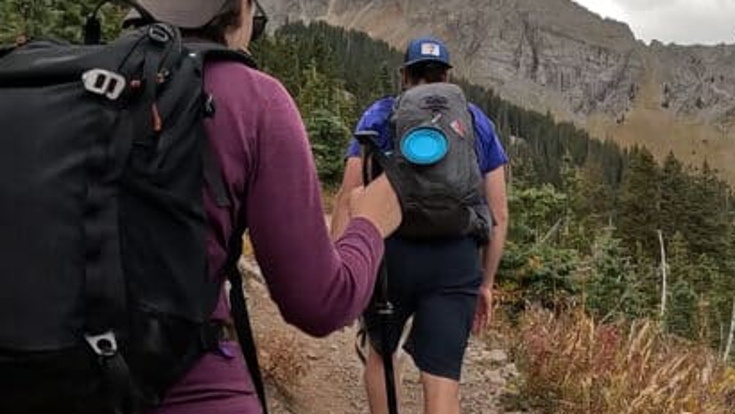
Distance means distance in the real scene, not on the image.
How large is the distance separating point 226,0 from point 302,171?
1.92 ft

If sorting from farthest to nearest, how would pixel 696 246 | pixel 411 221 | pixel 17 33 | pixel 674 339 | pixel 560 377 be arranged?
1. pixel 696 246
2. pixel 674 339
3. pixel 17 33
4. pixel 560 377
5. pixel 411 221

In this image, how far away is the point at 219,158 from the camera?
7.45ft

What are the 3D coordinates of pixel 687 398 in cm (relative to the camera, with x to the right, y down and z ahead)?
(252, 150, 738)

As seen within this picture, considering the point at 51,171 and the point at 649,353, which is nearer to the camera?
the point at 51,171

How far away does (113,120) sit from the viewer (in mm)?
2133

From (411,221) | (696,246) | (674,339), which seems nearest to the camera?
(411,221)

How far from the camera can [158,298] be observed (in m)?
2.13

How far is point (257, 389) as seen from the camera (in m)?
2.59

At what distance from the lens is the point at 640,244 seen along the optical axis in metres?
43.9

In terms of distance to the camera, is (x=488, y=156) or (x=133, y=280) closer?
(x=133, y=280)

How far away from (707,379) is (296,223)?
718cm

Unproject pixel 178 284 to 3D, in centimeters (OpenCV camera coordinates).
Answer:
(-39, 17, 215)

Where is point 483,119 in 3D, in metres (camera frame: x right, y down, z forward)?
(0.64, -0.47, 5.34)

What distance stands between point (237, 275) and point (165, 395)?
15.7 inches

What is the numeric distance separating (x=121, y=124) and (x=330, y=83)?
2025 inches

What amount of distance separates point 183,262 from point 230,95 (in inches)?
16.2

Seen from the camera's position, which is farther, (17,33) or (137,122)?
(17,33)

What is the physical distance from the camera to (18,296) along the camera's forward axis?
2089 millimetres

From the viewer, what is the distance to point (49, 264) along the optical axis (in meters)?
2.08

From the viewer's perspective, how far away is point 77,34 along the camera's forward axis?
1534 cm

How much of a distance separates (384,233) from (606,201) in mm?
62706

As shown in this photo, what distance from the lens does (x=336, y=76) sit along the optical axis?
6909 centimetres
